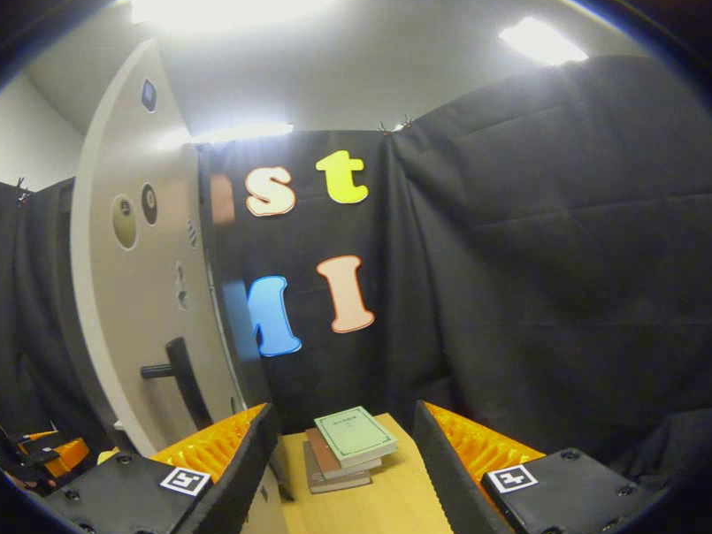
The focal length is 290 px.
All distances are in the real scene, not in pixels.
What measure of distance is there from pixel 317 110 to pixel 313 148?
29.5 centimetres

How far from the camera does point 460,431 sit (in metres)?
0.099

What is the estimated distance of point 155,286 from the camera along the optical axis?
0.644 feet

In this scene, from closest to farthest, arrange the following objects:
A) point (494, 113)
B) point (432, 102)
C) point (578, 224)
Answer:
1. point (578, 224)
2. point (494, 113)
3. point (432, 102)

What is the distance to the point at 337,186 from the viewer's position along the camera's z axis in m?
1.142

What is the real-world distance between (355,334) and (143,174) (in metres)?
0.976

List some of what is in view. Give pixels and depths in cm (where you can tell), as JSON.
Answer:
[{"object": "bench", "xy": [368, 522]}, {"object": "door", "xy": [129, 301], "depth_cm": 14.1}]

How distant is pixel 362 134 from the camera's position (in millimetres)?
1238

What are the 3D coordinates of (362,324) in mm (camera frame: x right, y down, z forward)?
(25, 253, 1070)

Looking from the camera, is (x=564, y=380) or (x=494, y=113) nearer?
(x=564, y=380)

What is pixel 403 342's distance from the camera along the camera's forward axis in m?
1.060

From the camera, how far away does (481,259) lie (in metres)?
0.902

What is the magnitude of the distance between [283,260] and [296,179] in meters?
0.386

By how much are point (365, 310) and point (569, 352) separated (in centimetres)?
75.8

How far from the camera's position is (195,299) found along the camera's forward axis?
1.072ft

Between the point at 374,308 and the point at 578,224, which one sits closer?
the point at 578,224

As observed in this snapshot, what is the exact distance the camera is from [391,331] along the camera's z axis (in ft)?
3.534

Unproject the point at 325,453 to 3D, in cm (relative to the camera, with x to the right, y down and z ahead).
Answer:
(-8.1, 58.8, 62.9)
